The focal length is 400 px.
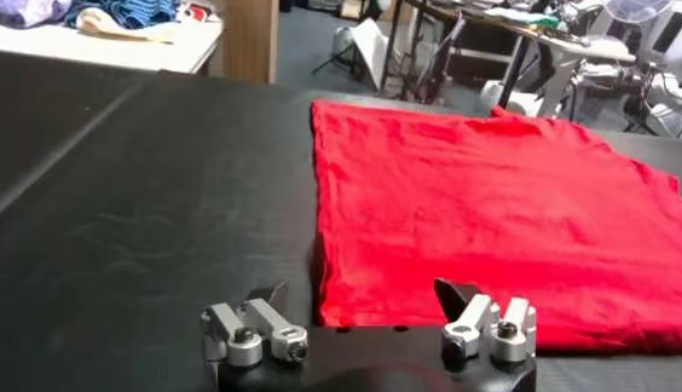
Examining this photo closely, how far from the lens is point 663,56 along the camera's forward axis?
5.613ft

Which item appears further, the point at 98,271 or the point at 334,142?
the point at 334,142

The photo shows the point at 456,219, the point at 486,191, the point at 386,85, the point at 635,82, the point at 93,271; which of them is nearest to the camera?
the point at 93,271

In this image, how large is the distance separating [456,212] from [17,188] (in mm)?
391

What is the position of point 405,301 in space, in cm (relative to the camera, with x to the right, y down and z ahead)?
(4.6, 7.6, 28.4)

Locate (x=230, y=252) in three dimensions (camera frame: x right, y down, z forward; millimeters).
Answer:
(-85, 43, 307)

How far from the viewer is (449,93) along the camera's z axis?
350.4 centimetres

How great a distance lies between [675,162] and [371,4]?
348.2 centimetres

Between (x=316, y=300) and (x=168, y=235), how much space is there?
12.9 centimetres

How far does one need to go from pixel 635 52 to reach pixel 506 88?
67.5 centimetres

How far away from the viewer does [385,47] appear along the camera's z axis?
3.381 metres

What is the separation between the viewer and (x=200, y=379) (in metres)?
0.220

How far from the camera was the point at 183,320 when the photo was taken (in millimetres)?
251

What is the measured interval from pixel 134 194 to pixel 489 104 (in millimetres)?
3014

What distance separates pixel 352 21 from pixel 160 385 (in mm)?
5984

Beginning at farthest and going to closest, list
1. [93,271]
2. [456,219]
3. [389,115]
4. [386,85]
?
[386,85] > [389,115] > [456,219] > [93,271]

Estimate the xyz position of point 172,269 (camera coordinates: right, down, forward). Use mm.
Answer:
(-120, 52, 284)

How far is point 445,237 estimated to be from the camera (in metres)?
0.358

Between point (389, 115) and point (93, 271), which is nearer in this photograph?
point (93, 271)

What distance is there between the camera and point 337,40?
383.5 centimetres

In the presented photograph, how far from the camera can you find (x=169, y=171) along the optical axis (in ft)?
1.270

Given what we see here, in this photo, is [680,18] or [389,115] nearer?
[389,115]

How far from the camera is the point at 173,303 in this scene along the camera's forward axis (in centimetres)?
26.0
